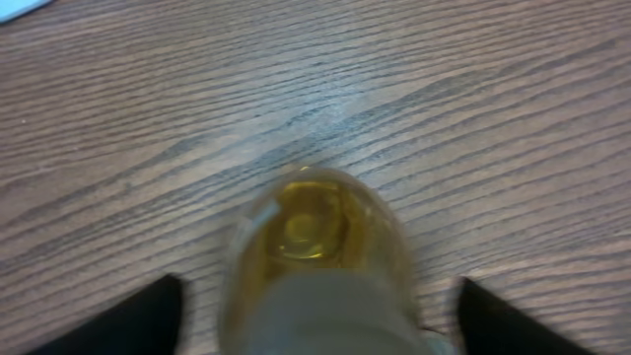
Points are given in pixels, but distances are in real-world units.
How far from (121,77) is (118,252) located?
104 mm

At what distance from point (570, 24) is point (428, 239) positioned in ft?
0.53

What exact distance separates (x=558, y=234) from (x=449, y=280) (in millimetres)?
76

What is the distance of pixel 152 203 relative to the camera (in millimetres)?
189

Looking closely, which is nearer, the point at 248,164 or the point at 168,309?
the point at 168,309

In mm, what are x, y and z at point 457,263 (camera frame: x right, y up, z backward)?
(87, -53, -197)

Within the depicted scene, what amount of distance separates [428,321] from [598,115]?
0.550 ft

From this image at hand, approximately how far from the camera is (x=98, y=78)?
0.19 m

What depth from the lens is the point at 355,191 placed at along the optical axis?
193 mm

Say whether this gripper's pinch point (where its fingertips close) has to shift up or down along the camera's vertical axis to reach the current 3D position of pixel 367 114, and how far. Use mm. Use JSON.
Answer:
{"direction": "up", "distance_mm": 72}

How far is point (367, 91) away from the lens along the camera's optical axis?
193 mm

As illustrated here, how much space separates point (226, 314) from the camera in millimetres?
191

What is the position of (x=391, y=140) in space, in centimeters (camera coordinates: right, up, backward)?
(4.6, 2.3, -19.4)

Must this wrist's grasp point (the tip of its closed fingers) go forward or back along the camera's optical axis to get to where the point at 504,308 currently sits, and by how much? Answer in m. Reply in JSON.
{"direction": "back", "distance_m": 0.022}

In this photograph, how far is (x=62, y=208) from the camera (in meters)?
0.19

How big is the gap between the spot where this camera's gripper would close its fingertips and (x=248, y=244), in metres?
0.10

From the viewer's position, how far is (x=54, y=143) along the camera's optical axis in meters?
0.19

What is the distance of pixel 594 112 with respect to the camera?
199mm

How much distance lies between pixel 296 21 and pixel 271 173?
9.2cm

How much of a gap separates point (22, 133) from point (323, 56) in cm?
18.2

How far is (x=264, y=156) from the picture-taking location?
0.19m

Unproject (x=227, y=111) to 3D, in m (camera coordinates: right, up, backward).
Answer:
(-0.053, 0.039, -0.190)

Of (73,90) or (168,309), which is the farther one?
(73,90)

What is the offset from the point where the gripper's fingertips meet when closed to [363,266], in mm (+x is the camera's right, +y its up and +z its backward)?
(27, -16, -86)
